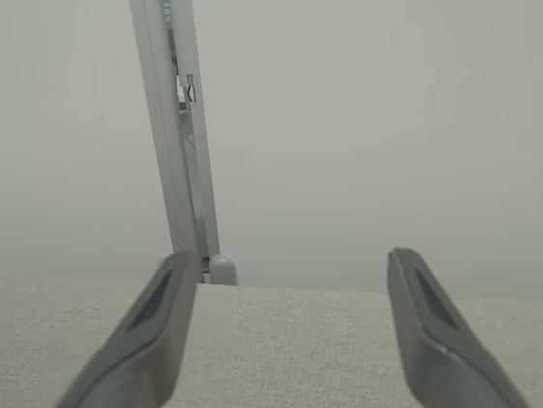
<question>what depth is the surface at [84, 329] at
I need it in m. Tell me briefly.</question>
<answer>From the viewpoint of this photo, the surface at [84, 329] is 0.355 m away.</answer>
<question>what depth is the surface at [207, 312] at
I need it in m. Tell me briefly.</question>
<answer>From the viewpoint of this photo, the surface at [207, 312] is 0.374 m away.</answer>
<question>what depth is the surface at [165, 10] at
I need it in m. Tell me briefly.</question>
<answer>From the viewpoint of this photo, the surface at [165, 10] is 0.592 m away.</answer>
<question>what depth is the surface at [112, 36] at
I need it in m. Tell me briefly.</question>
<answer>From the viewpoint of this photo, the surface at [112, 36] is 0.606 m away.</answer>
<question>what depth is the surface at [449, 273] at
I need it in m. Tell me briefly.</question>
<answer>From the viewpoint of this photo, the surface at [449, 273] is 0.656 m away.</answer>
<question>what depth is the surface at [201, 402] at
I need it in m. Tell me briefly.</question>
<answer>From the viewpoint of this photo, the surface at [201, 402] is 0.281 m away.</answer>
